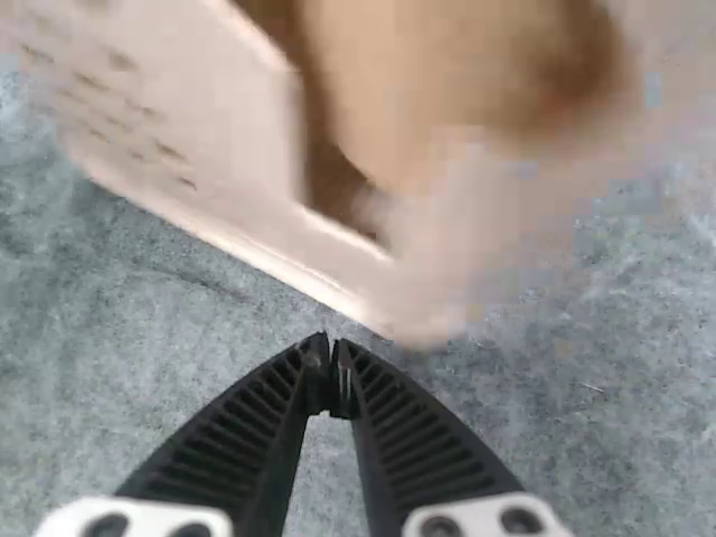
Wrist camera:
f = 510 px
pixel (609, 310) distance from viewpoint (meters): 0.16
pixel (659, 307) depth (from camera) (meters): 0.16
measured depth of pixel (543, 467) (meters): 0.15
pixel (283, 385) → pixel (364, 352) length (meters): 0.02
camera range to pixel (283, 385) (meters): 0.11
